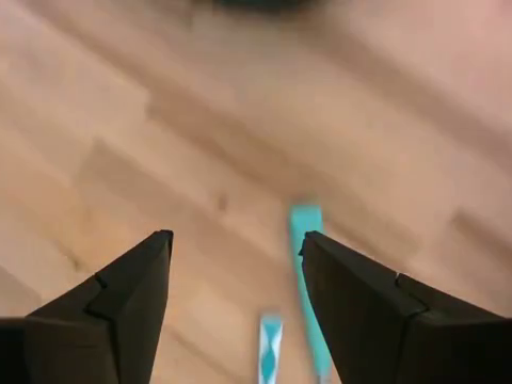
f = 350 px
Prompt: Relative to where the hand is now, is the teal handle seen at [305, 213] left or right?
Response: Right

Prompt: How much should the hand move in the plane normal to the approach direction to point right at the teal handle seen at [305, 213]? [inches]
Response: 1.8 inches right; 1.2 inches down

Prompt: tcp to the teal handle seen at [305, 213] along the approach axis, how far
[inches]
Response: 3.8 inches

